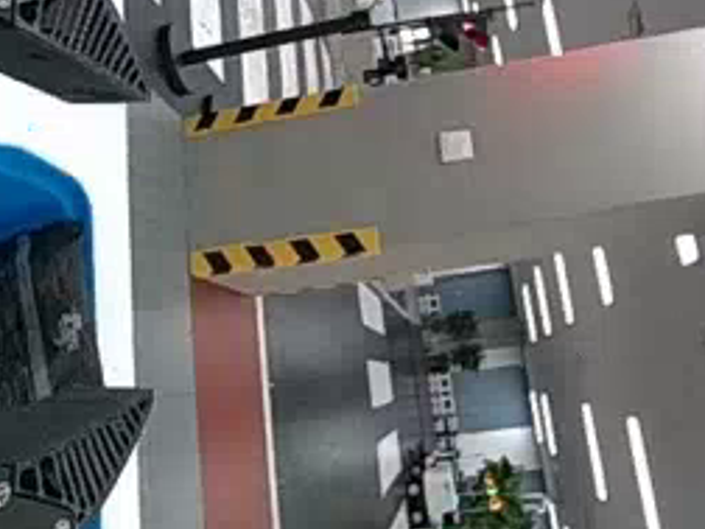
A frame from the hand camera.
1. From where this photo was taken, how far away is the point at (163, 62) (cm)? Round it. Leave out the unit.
258
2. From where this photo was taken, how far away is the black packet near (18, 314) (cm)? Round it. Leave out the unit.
36
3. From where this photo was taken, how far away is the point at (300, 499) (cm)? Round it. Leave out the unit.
377
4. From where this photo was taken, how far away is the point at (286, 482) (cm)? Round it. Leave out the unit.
356
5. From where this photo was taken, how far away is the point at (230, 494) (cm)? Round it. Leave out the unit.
286
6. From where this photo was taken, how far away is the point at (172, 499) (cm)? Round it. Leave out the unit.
218
